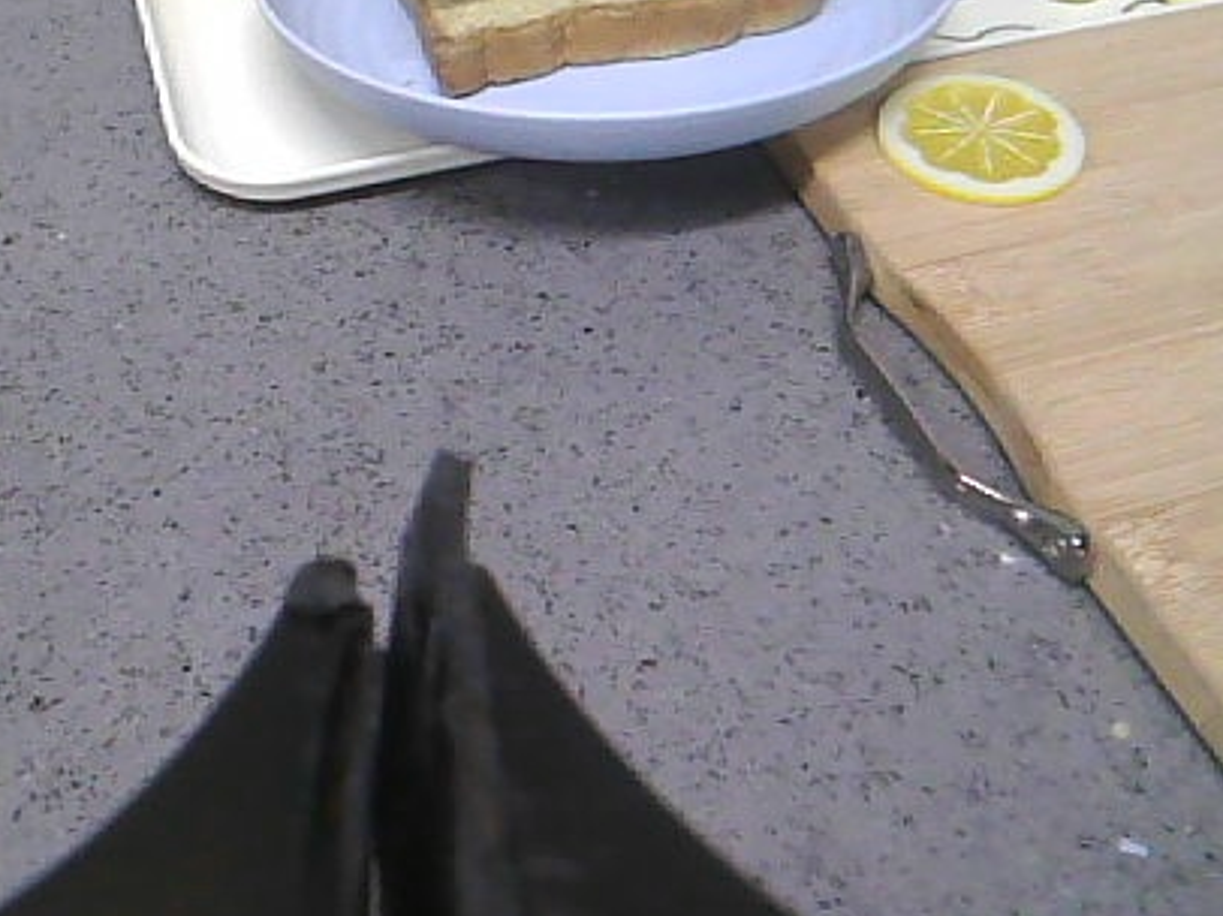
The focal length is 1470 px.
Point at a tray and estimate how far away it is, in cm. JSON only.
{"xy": [257, 131], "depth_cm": 47.3}
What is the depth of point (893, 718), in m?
0.321
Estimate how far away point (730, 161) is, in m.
0.459
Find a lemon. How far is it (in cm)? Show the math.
Position in the image: (980, 137)
Edges: (876, 131), (1084, 146)
Size in the image = sqrt((1084 - 876)^2 + (146 - 131)^2) = 209 px
True size ≈ 5.8 cm
Depth = focal length * true size / size in the image = 1470 * 5.8 / 209 = 40.8 cm
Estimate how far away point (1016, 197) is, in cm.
41.4
